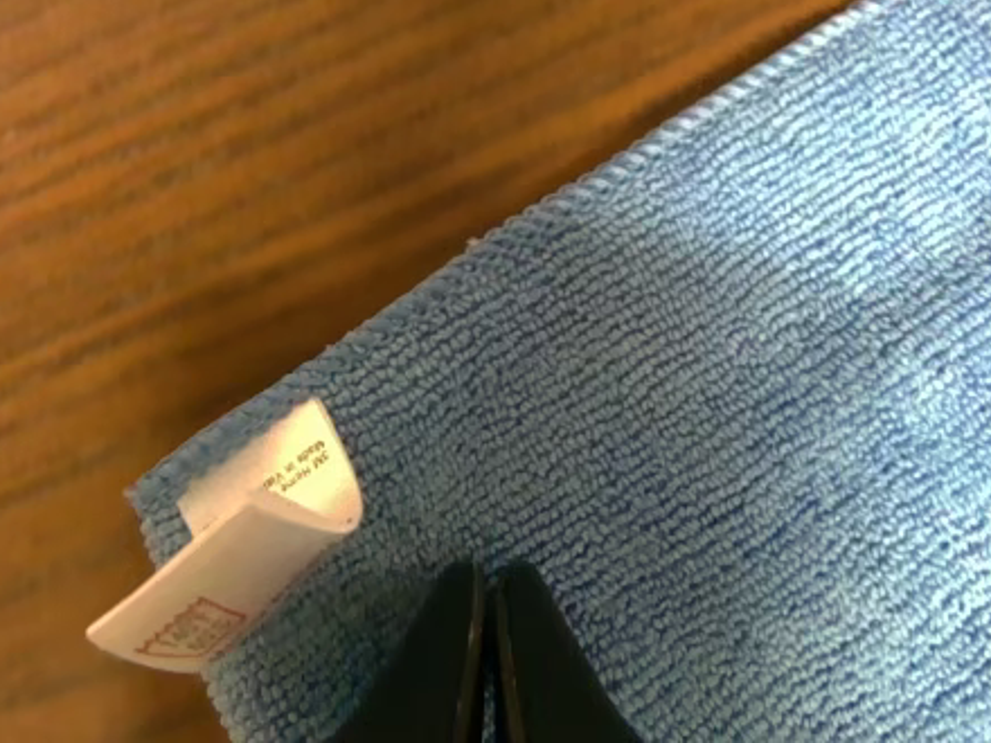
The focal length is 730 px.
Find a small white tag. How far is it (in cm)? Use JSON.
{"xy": [271, 507], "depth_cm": 8.9}
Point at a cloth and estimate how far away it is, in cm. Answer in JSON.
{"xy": [787, 390], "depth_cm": 10.1}
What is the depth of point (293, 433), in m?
0.10
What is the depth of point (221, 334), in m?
0.10
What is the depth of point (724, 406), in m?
0.10
